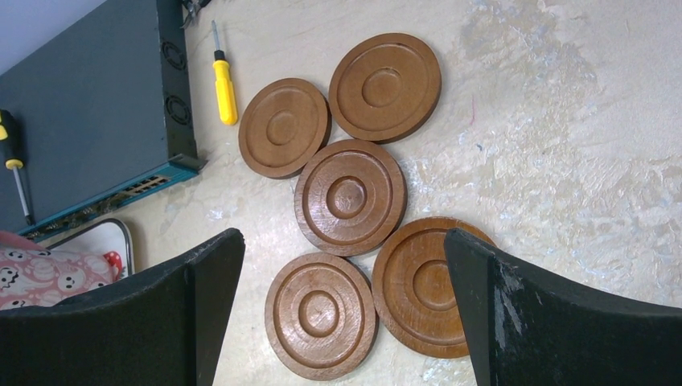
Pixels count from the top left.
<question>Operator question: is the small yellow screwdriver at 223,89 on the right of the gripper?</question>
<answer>No</answer>
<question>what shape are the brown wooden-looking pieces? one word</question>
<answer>Round</answer>
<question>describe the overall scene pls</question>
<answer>Five round brown discs with ringed centres sit on a pale, scuffed surface, with two black gripper fingers reaching in from the bottom. On the left there's a dark box-like device, two screwdrivers and a pink patterned item by a white dish-like object with a dark rim.</answer>
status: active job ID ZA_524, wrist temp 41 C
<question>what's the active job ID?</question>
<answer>The active job ID is ZA_524.</answer>
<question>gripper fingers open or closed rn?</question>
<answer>Open, with a wide gap</answer>
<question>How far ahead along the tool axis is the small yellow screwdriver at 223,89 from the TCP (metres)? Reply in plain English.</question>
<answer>About 0.267 m, forward only.</answer>
